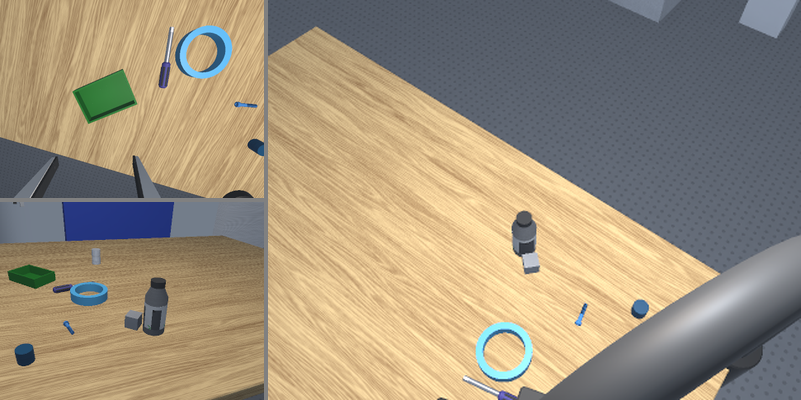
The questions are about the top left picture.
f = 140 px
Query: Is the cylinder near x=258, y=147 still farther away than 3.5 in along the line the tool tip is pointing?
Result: yes
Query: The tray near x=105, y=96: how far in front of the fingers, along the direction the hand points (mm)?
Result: The fingertips would draw level with the tray near x=105, y=96 after a forward move of 217 mm.
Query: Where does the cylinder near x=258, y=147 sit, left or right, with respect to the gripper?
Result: Aligning the TCP with the cylinder near x=258, y=147 requires a shift to the right.
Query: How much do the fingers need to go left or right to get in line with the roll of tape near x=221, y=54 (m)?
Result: The left-right offset of the roll of tape near x=221, y=54 with respect to the end effector is 0.234 m to the right.
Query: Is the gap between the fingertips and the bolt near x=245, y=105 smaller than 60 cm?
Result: yes
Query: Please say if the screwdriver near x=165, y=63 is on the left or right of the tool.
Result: The side of the gripper that the screwdriver near x=165, y=63 is on is the right.
